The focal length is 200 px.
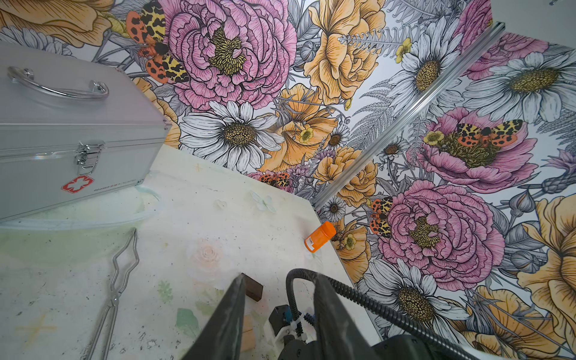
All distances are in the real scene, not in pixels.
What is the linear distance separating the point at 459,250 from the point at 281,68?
2.486ft

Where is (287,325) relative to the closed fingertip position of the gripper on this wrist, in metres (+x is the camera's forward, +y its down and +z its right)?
(0.209, 0.162, 0.011)

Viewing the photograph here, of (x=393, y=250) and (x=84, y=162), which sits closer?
(x=84, y=162)

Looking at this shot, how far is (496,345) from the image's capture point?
533 millimetres

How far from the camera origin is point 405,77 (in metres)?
0.748

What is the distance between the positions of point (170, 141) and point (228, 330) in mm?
643

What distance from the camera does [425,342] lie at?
0.634 ft

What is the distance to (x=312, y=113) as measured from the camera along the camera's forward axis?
71.6 cm

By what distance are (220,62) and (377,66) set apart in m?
0.513

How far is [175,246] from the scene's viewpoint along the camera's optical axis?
40.6 cm

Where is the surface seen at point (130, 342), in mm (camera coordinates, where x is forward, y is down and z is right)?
(274, 215, -204)

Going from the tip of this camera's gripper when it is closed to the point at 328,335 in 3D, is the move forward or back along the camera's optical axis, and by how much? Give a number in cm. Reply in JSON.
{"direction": "back", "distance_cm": 2.1}

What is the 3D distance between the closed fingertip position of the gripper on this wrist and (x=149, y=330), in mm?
323

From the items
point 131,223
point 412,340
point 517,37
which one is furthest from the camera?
point 517,37

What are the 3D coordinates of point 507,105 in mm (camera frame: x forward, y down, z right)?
(632, -198, 709)

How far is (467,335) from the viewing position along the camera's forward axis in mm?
575

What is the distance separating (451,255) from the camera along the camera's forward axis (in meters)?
0.646

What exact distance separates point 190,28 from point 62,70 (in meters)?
0.261

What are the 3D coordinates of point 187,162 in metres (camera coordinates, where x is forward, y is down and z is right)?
(0.602, -0.030, -0.276)

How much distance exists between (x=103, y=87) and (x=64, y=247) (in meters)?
0.231

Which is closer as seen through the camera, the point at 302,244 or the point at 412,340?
the point at 412,340

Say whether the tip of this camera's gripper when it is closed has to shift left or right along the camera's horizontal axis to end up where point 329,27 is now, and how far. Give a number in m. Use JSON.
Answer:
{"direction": "right", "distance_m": 0.135}

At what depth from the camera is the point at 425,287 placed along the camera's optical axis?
0.675 meters

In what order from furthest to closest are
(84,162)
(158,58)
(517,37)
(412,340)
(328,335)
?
(517,37), (158,58), (84,162), (412,340), (328,335)

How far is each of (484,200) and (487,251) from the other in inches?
5.59

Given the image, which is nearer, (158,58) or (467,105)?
(158,58)

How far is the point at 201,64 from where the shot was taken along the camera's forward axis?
1.682 feet
